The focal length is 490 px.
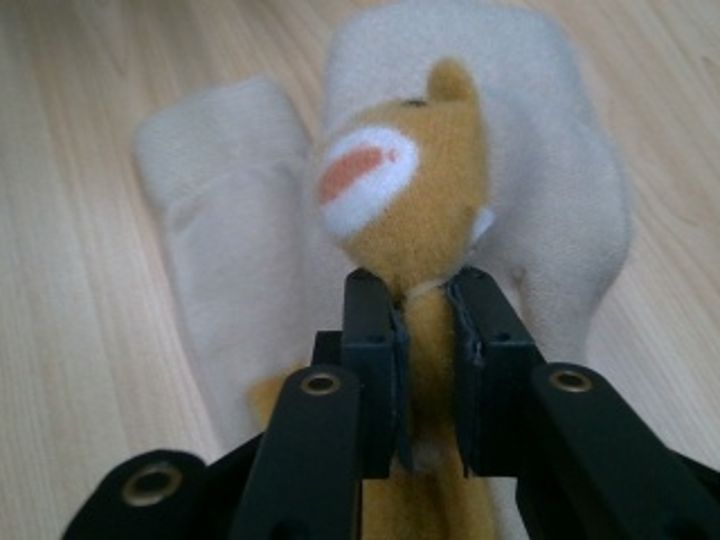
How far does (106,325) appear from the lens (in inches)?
8.42

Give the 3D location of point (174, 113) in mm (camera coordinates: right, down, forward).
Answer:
(-86, -73, 228)

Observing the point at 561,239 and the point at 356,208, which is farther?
the point at 561,239

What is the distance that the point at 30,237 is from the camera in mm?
226

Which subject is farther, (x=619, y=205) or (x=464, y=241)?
(x=619, y=205)

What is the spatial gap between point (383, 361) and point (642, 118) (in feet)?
0.80

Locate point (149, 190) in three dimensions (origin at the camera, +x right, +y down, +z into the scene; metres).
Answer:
(-0.093, -0.035, 0.217)

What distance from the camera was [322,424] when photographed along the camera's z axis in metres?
0.06

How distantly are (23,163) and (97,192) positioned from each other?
0.136 feet

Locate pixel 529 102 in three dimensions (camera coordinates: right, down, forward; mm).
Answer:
(51, -50, 144)

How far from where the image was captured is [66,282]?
0.721 ft

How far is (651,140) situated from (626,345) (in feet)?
0.36

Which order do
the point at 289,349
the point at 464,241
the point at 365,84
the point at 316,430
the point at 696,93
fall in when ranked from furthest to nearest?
the point at 696,93 > the point at 289,349 > the point at 365,84 > the point at 464,241 > the point at 316,430

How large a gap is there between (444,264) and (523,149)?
0.06 metres

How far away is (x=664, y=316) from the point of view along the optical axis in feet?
0.71

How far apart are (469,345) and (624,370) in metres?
0.17

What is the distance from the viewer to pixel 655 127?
24.8 cm

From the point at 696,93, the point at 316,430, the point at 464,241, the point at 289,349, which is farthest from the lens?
the point at 696,93

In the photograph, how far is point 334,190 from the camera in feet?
0.33

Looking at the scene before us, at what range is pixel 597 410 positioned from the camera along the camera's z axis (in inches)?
2.44

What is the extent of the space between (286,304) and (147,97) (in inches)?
5.54

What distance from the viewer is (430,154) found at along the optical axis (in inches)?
3.73

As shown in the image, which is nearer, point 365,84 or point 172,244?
point 365,84
